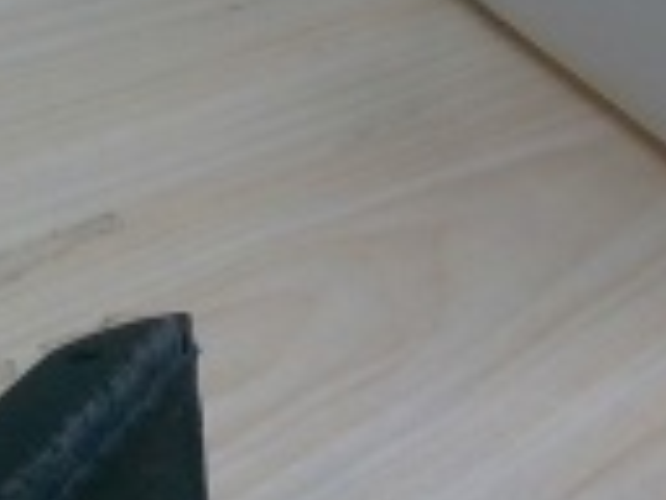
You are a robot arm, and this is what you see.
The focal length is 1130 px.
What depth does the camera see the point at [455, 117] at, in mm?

261 millimetres

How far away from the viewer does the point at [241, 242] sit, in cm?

23.5 centimetres

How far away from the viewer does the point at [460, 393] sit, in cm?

20.5 centimetres

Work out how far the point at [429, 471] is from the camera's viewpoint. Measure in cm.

19.4 centimetres

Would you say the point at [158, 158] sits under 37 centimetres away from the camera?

yes

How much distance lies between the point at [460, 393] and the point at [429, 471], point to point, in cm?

1.8 centimetres

